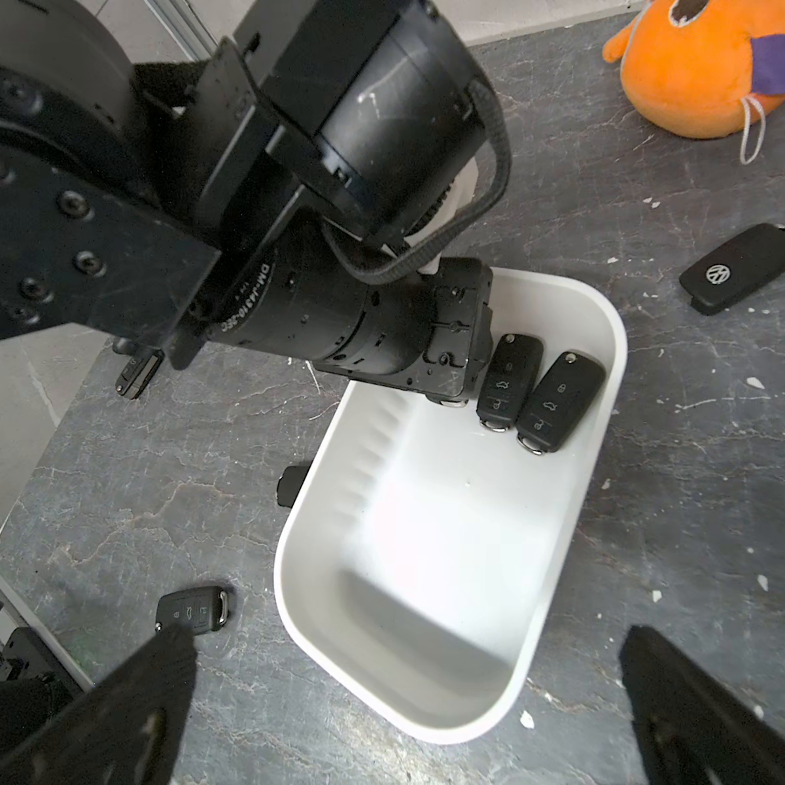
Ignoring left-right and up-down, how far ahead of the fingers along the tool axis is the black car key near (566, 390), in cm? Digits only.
19.5
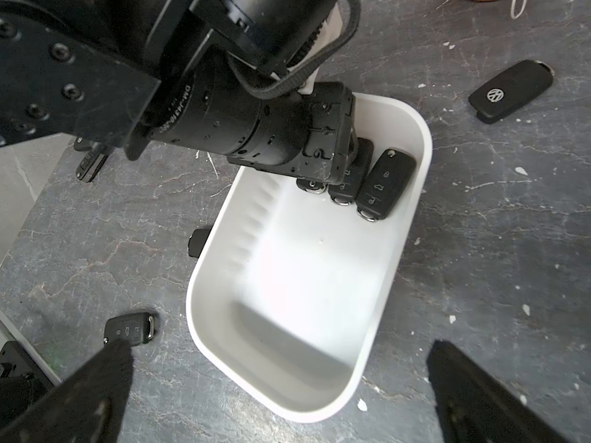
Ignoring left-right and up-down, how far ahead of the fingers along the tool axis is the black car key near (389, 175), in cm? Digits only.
19.5
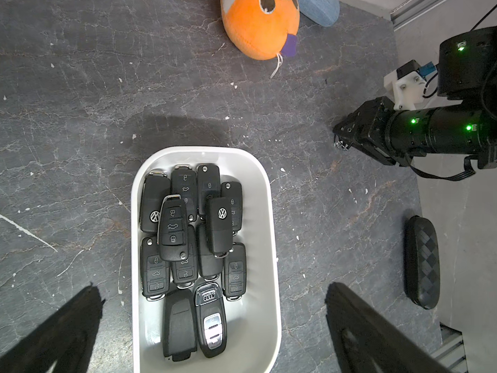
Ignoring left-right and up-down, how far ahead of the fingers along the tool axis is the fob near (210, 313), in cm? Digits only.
12.1
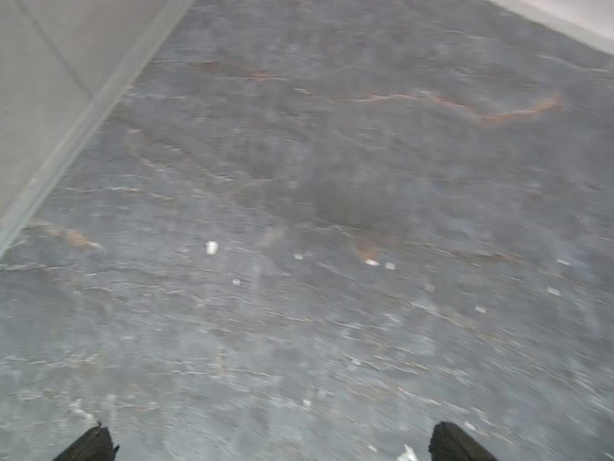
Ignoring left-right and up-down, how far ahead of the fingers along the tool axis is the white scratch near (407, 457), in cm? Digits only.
8.6
